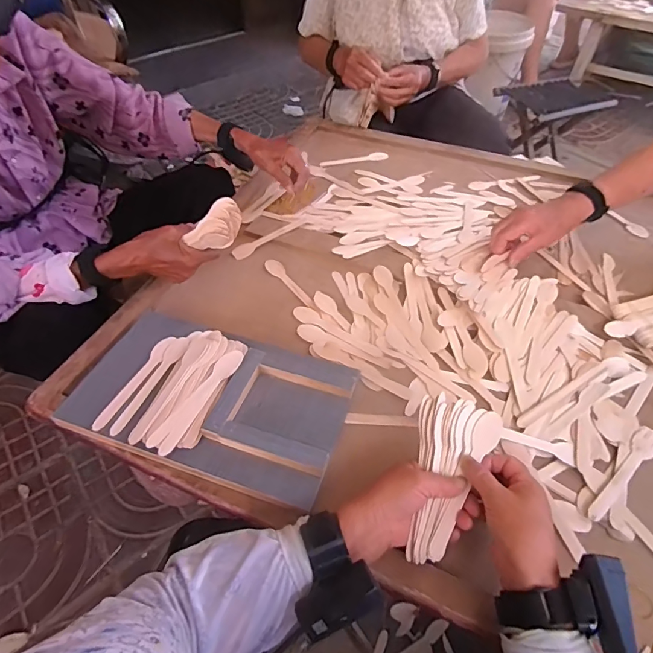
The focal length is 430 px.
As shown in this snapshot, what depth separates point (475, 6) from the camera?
102.9 cm

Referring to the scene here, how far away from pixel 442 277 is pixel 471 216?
0.196 meters

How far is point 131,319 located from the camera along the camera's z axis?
633mm

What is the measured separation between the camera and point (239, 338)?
58.3cm

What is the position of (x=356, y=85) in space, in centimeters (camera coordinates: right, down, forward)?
(6.8, -54.9, 97.5)

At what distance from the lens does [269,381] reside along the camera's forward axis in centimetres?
54.6

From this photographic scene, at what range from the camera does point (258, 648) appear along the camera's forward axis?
360 millimetres

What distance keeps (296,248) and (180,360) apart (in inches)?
11.67

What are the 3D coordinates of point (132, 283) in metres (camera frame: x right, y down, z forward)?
(-0.305, -0.067, 0.674)

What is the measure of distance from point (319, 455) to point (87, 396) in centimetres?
29.9

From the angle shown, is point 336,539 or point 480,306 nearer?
point 336,539

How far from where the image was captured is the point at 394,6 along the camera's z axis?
0.993 m

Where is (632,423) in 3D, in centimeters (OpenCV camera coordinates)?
(37.0, 11.7, 51.7)

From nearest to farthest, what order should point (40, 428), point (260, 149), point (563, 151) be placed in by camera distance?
point (260, 149)
point (40, 428)
point (563, 151)

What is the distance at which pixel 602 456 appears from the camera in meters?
0.494

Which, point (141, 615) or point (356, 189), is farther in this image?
point (356, 189)

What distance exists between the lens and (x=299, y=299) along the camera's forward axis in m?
0.676

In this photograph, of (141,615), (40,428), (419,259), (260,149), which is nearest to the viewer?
(141,615)

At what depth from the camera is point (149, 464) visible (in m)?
0.490

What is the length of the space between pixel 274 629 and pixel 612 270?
703 mm

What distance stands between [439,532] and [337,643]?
1.548 feet

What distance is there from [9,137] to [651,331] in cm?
103.6
